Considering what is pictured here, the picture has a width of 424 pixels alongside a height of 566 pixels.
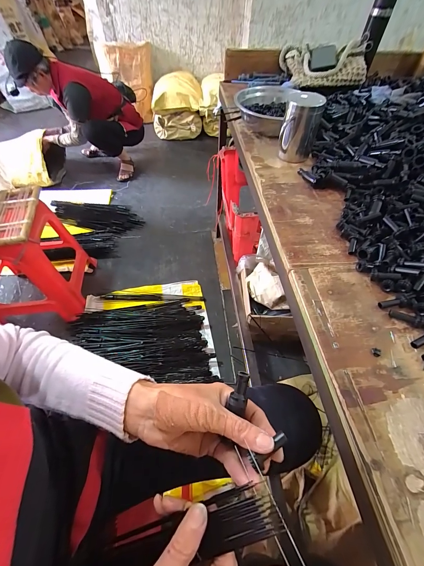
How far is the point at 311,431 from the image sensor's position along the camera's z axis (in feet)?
1.118

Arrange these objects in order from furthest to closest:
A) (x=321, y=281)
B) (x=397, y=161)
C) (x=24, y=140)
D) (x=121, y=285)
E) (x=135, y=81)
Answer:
(x=135, y=81)
(x=24, y=140)
(x=121, y=285)
(x=397, y=161)
(x=321, y=281)

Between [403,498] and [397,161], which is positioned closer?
[403,498]

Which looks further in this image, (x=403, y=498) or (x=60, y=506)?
(x=60, y=506)

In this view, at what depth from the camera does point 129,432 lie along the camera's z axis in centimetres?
25.0

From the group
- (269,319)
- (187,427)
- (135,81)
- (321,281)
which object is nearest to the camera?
(187,427)

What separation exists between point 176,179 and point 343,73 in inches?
47.77

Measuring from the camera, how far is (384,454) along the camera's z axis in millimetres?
260

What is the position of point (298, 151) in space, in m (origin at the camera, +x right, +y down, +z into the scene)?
(0.207, -0.312, 0.599)

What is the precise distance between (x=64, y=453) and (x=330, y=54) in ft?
4.019

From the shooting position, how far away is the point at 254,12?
6.302ft

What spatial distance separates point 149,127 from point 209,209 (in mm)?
1225

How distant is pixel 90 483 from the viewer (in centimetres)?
31.5

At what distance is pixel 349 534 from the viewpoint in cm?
63.0

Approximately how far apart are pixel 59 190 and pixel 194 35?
1.593 meters

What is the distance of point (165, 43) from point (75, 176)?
1388mm

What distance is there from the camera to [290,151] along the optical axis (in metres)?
0.600

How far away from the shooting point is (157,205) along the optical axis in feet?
5.222

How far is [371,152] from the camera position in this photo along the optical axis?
548 mm

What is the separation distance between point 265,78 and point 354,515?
1402 millimetres

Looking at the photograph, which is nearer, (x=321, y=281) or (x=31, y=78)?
(x=321, y=281)

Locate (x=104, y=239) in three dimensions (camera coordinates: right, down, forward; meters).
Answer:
(-0.587, -0.235, 1.372)

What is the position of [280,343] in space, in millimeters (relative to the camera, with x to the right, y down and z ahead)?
(302, 267, 1108)
